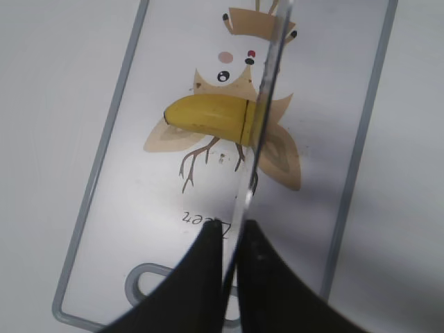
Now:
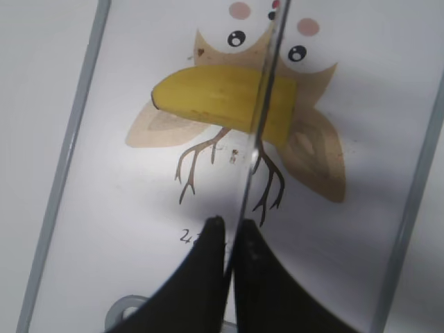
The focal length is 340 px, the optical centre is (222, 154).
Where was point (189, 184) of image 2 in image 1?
[189, 179]
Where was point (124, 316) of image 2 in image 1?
[139, 282]
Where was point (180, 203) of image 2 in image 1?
[182, 193]
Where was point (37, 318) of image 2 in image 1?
[70, 284]
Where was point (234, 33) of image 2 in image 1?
[221, 72]
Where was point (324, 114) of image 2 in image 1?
[285, 128]
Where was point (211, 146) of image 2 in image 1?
[205, 151]
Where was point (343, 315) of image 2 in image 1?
[302, 273]
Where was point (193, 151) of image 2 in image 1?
[192, 155]
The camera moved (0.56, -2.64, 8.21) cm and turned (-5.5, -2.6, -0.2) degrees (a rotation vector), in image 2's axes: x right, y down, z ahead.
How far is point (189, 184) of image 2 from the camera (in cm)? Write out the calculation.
Same point in image 1: (189, 179)
Lens distortion: small
Corrected for the turn = (189, 179) rotated by (5.5, 2.6, 0.2) degrees = (205, 146)
Shift in y = 146 - 184 = -38 px
Pixels from centre = 146 - 154 = -8 px
Depth = (focal length * move down - pixels from centre * move ahead) / shift = (340 * (-2.64) - (-8) * 8.21) / (-38) = (-897.6 - (-65.68)) / (-38) = -831.92 / (-38) = 21.9 cm
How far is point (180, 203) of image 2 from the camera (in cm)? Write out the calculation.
Same point in image 1: (182, 193)
Lens distortion: small
Corrected for the turn = (182, 193) rotated by (5.5, 2.6, 0.2) degrees = (198, 160)
Shift in y = 160 - 203 = -43 px
Pixels from centre = 160 - 154 = 6 px
Depth = (focal length * move down - pixels from centre * move ahead) / shift = (340 * (-2.64) - 6 * 8.21) / (-43) = (-897.6 - 49.26) / (-43) = -946.86 / (-43) = 22.0 cm
